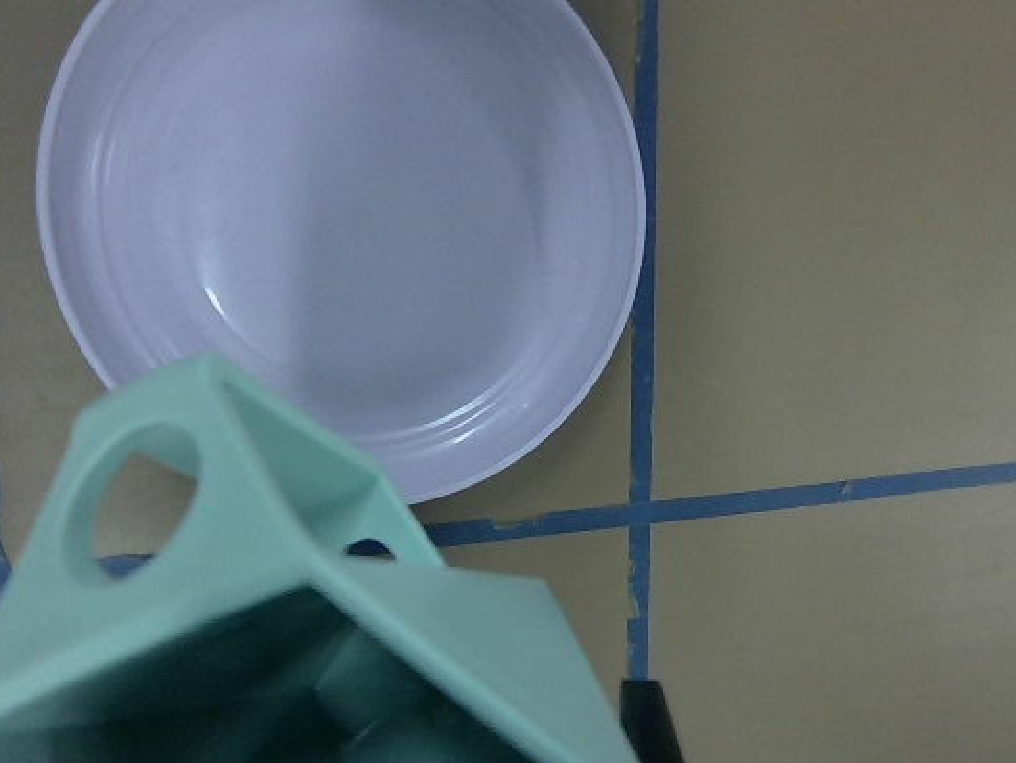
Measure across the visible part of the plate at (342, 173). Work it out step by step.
Actual size: about 19.6 cm
Opposite edges: (41, 228), (643, 228)
Size in pixels = 643 - 41 = 602 px
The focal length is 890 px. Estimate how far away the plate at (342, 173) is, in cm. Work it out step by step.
Distance = focal length * actual size / size in pixels = 890 * 19.6 / 602 = 29.0 cm
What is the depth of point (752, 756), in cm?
37.6
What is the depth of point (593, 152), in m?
0.31
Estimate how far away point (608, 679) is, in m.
0.36
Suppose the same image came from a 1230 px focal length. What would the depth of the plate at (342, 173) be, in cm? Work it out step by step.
Distance = focal length * actual size / size in pixels = 1230 * 19.6 / 602 = 40.0 cm
